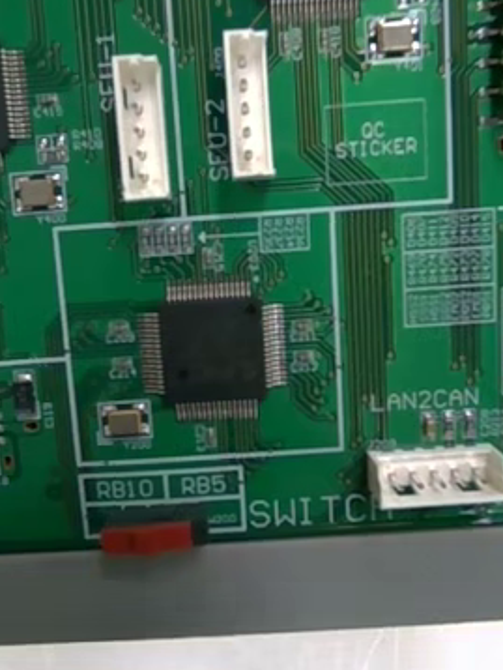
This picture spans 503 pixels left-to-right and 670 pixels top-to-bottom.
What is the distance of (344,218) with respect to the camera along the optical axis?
2.75 inches

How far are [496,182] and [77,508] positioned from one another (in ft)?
0.17

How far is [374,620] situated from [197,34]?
0.06 m

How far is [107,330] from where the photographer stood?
7.1cm

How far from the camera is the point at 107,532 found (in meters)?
0.07

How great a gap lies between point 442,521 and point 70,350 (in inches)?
1.63

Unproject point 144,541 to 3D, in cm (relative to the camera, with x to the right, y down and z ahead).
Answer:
(-1.0, 1.9, 6.8)

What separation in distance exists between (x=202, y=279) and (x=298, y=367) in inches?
0.50

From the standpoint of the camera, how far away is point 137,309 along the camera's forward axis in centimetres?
7.0

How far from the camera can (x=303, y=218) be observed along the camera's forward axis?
0.07 metres

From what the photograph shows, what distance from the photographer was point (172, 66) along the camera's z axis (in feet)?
0.22

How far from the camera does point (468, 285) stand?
0.235 ft

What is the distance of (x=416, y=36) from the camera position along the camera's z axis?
0.07 meters

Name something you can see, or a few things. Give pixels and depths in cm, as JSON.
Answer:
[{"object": "board", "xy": [208, 156], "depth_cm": 6.8}]

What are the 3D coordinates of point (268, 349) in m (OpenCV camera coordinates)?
(0.002, 0.001, 0.072)
